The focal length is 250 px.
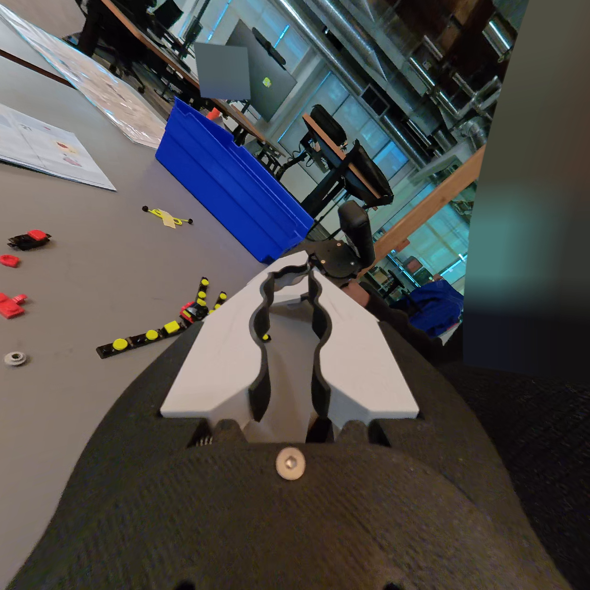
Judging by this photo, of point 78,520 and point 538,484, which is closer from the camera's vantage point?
point 78,520

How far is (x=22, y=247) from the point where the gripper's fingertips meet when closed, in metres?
0.191

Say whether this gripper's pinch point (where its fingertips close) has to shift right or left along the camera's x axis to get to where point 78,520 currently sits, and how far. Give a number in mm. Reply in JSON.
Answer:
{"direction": "left", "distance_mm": 40}

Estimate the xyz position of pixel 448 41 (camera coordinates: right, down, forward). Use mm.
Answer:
(1981, -3271, 3188)

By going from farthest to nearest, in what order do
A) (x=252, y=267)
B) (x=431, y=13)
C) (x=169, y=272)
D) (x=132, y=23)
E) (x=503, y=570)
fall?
(x=431, y=13) > (x=132, y=23) > (x=252, y=267) > (x=169, y=272) > (x=503, y=570)

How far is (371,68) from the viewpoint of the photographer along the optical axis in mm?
4206

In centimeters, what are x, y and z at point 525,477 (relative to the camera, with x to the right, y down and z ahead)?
(15.9, 12.6, 17.1)

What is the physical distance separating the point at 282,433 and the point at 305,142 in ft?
6.477

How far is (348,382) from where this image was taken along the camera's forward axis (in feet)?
0.233

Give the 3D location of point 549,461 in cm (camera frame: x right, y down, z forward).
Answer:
(17.2, 11.2, 16.8)

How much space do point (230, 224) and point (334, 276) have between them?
8.85 inches

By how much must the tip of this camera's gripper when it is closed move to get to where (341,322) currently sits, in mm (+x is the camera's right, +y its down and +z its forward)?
(18, 25, -59)

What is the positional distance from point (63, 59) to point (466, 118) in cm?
477.2

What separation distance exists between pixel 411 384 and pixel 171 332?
0.200 m

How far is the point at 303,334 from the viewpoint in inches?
15.52

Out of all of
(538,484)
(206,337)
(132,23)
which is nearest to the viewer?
(206,337)

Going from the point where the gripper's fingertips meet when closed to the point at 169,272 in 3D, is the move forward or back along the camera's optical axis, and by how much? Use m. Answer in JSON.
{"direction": "forward", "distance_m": 0.115}

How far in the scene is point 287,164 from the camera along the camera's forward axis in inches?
134.39

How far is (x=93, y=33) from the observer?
1646 mm

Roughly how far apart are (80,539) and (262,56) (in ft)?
21.965

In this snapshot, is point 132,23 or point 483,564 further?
point 132,23

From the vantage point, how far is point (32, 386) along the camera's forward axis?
0.132 metres

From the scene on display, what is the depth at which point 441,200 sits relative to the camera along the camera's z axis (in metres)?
2.518

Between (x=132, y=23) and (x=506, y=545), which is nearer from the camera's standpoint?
(x=506, y=545)

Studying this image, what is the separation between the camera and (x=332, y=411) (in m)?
0.073

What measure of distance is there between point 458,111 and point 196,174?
179.17 inches

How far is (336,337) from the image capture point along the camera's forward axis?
0.087 meters
